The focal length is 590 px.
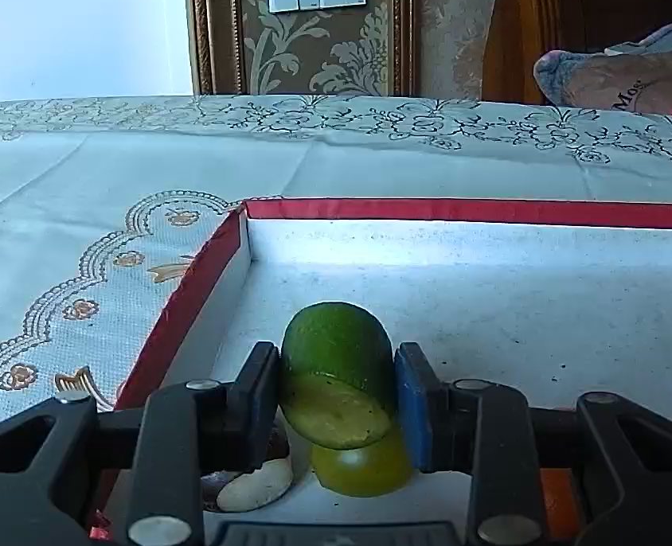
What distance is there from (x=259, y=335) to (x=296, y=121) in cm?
30.7

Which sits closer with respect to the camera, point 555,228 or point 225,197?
point 555,228

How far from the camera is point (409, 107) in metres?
0.548

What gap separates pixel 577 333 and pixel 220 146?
31.3 centimetres

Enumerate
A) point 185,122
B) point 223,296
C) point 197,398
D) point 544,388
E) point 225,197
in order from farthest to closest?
point 185,122
point 225,197
point 223,296
point 544,388
point 197,398

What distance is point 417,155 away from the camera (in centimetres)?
43.8

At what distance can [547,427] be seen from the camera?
0.324 feet

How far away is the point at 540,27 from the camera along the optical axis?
3.433 ft

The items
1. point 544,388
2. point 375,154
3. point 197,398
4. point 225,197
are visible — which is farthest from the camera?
point 375,154

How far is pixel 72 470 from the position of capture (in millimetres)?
82

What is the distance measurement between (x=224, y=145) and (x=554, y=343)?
1.019ft

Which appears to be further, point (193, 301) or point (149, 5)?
point (149, 5)

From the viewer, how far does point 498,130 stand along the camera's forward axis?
0.499 metres

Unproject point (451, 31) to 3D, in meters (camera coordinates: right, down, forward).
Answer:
(0.235, -0.482, 1.114)

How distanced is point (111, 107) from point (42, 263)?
327mm

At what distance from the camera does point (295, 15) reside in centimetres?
86.9

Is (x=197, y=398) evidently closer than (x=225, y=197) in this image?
Yes

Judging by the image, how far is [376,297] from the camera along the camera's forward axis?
0.282m

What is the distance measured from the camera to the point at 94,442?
9.7cm

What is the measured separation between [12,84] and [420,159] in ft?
2.117

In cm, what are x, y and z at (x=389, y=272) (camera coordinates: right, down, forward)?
(2.7, 0.0, 29.6)

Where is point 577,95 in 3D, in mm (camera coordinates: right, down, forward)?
(445, -317, 996)

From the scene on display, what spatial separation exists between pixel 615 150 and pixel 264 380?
42.2 centimetres
